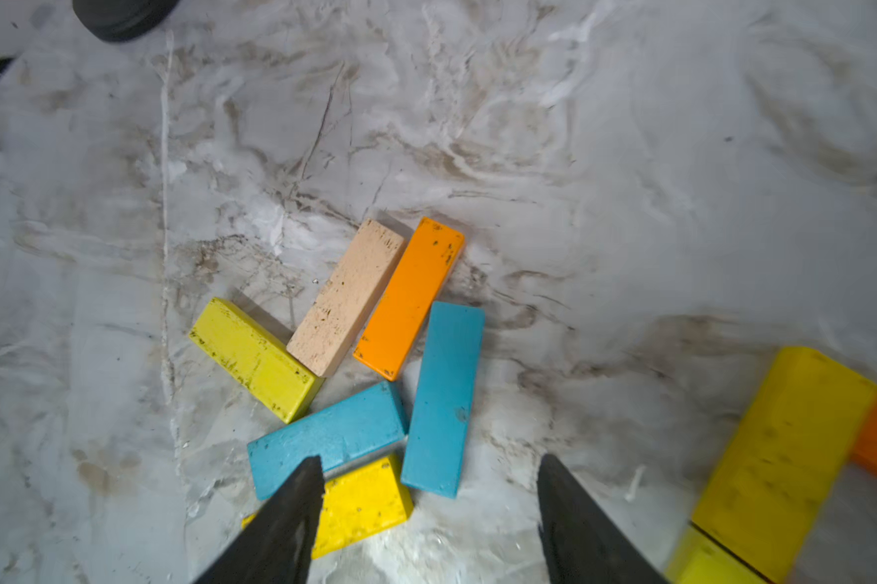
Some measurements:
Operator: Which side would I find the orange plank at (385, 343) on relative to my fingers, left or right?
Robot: Left.
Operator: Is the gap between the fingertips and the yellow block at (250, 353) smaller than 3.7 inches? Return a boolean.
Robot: False
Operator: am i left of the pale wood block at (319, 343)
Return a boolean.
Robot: False
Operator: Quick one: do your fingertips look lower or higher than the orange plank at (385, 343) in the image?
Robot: Lower.
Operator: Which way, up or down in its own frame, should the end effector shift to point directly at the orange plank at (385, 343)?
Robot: Down.
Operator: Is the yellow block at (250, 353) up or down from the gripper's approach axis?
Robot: Down.
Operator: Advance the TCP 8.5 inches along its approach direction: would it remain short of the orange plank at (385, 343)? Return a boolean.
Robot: False
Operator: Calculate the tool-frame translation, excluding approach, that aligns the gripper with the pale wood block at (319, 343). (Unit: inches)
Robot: Left: 2.6 inches and down: 1.1 inches.
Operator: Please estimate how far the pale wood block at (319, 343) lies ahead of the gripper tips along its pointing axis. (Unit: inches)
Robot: 3.8 inches.
